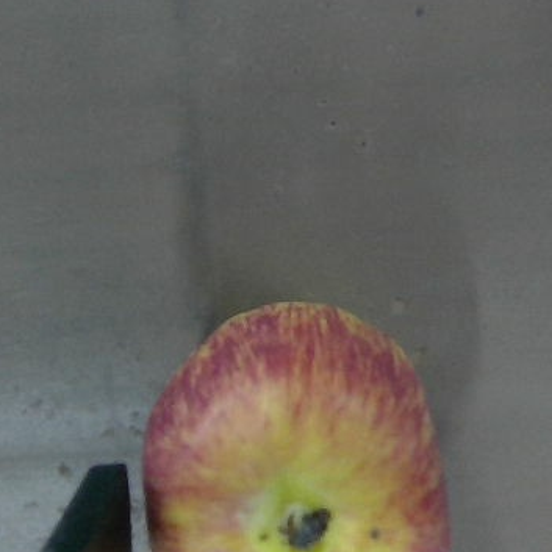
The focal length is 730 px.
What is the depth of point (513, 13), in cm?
18.7
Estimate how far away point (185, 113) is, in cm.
18.6
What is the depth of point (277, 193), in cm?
18.7
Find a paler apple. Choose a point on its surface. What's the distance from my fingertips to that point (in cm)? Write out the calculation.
Where the fingertips would meet: at (346, 481), depth ≈ 16.0 cm
Paler apple: at (294, 479), depth ≈ 12.6 cm
Ahead = object depth - fingertip depth = 12.6 - 16.0 = -3.4 cm
Right of the fingertips ≈ -1.2 cm
Down from the fingertips ≈ -1.3 cm
Distance = √(ahead² + right² + down²) = √((-3.4)² + (-1.2)² + (-1.3)²) = 3.8 cm
